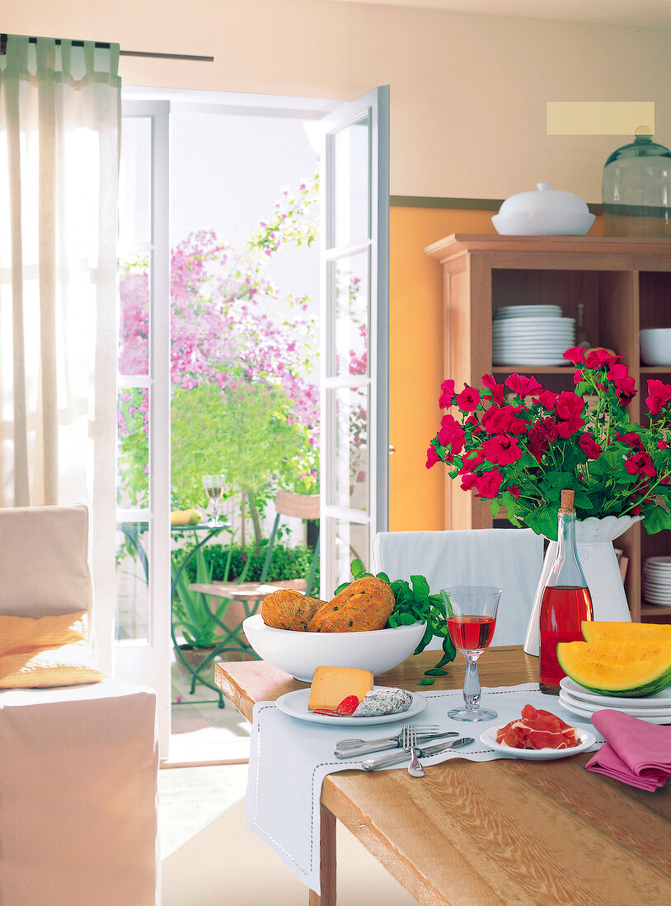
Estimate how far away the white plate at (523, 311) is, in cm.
336.3
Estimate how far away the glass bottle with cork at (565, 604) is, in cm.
136.6
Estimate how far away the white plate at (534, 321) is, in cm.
334.4
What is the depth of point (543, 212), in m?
3.342
